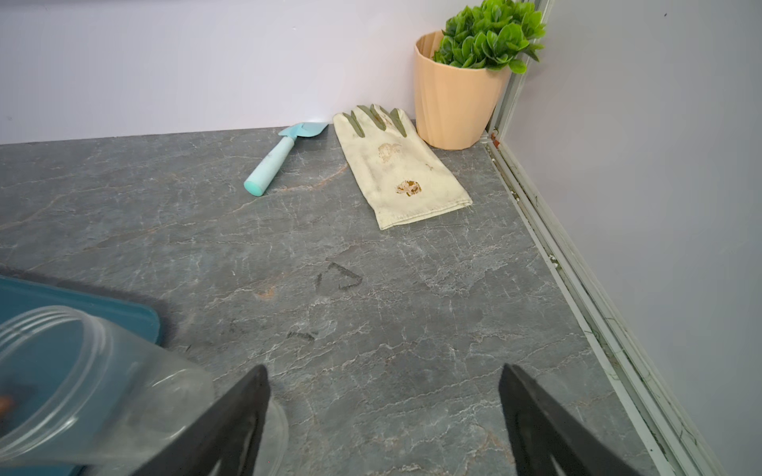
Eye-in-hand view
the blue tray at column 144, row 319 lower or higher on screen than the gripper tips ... higher
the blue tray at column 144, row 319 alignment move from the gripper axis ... left by 233 millimetres; down by 99 millimetres
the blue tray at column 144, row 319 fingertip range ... 285 millimetres
